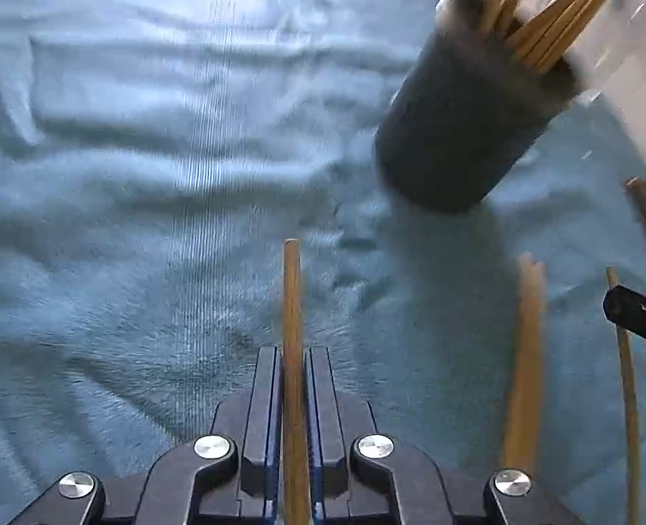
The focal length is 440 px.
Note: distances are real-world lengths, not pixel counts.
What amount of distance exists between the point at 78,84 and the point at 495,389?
0.273m

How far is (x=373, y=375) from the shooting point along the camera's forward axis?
0.585 ft

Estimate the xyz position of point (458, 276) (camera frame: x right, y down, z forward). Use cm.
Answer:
(7.0, 0.8, 21.9)

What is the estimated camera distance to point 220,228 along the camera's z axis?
0.190 meters

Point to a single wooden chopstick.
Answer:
(293, 312)

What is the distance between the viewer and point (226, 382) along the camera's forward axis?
15.8cm

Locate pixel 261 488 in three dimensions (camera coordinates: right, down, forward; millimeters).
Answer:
(-11, 42, 74)

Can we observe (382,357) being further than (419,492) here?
Yes

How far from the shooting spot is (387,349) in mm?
186

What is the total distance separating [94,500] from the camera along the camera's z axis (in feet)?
0.198

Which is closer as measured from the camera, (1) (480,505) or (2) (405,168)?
(1) (480,505)

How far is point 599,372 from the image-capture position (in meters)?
0.219

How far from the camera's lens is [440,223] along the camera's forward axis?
233mm

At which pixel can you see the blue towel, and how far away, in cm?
[46,169], 17.5 cm

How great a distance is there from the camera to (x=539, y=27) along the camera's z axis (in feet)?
0.593

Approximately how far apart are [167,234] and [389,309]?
0.103 metres

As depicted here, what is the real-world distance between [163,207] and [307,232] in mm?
67

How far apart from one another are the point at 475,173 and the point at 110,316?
0.592 feet

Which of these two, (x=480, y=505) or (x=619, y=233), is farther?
(x=619, y=233)
